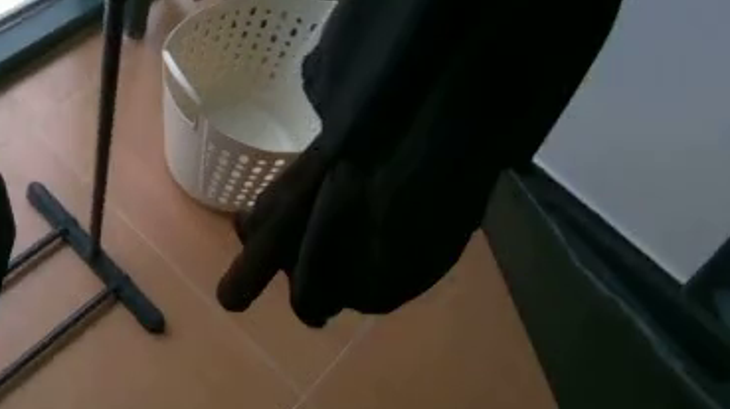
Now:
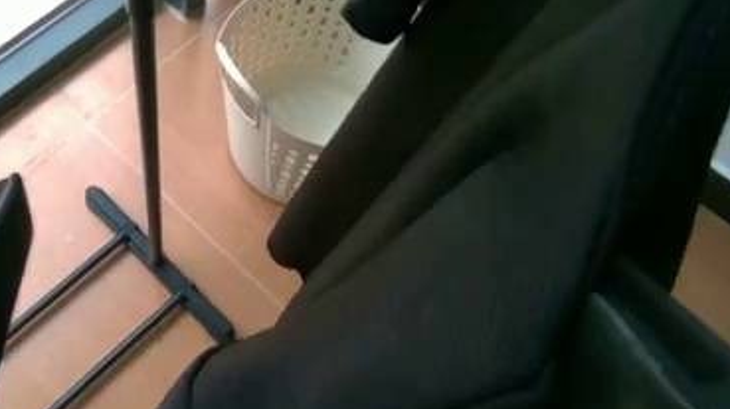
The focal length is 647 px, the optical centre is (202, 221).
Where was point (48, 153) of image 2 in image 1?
out of view
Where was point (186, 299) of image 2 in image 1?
[120, 289]
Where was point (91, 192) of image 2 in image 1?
[34, 188]
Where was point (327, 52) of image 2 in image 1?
[256, 75]
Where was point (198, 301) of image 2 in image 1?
[131, 291]
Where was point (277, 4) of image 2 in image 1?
[215, 26]
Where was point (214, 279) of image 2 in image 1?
[145, 271]
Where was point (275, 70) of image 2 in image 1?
[210, 86]
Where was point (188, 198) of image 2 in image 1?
[125, 198]
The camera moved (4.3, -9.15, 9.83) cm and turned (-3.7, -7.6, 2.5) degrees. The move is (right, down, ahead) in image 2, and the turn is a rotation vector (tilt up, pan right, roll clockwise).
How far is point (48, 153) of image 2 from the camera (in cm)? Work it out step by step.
In image 1: out of view, so can't triangulate
Depth by eye ≈ 136.0 cm
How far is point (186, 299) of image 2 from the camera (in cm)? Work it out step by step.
In image 1: (120, 289)
Lens distortion: small
With the camera's turn undone = (120, 289) rotated by (3.7, 7.6, -2.5) degrees = (209, 248)
Disparity in y = 248 - 299 = -51 px
Pixels from centre = 248 - 221 = 27 px
Depth = (focal length × move down - pixels from centre × move ahead) / disparity = (647 × (-9.15) - 27 × 9.83) / (-51) = (-5920.05 - 265.41) / (-51) = -6185.46 / (-51) = 121.3 cm
